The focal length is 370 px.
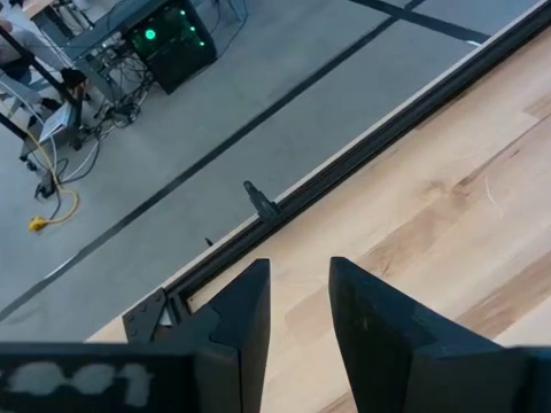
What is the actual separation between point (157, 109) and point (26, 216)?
47.38 inches

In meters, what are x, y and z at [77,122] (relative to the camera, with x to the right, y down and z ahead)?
(-1.604, -0.683, 2.974)

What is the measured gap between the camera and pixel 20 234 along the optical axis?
2491 millimetres

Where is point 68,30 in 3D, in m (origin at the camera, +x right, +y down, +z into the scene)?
(-1.605, -1.365, 2.839)

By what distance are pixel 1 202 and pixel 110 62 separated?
1405mm

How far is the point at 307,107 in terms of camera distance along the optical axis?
6.416 ft

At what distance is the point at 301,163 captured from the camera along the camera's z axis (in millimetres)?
1741

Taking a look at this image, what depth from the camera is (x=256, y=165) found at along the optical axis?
1.87 metres

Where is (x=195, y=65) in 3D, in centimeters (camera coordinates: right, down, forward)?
(-57.9, -102.0, 269.2)

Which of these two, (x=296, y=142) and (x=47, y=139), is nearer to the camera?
(x=296, y=142)

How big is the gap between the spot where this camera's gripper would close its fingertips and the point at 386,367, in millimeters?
43

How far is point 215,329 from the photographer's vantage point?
0.06 m

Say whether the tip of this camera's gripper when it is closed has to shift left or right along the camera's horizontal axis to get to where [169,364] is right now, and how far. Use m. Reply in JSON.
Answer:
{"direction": "left", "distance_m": 0.018}

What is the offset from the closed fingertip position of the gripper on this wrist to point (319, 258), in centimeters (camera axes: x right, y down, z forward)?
(4.0, 3.7, 29.8)

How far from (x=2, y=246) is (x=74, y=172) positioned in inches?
26.92

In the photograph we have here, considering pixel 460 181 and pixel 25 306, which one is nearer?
pixel 460 181

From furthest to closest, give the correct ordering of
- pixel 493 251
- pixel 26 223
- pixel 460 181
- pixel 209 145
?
pixel 26 223
pixel 209 145
pixel 460 181
pixel 493 251

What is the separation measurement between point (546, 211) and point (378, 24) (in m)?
2.07

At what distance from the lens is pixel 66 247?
2.19m

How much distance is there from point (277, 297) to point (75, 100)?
3.33 meters

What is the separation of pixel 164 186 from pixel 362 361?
2.13m

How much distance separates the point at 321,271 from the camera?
39.9cm

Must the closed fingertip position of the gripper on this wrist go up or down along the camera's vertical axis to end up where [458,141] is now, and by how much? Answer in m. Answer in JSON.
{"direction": "up", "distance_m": 0.093}

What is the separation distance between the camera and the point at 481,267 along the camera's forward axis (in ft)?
1.10

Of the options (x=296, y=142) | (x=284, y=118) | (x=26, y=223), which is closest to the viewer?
(x=296, y=142)

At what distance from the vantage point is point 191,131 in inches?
91.31
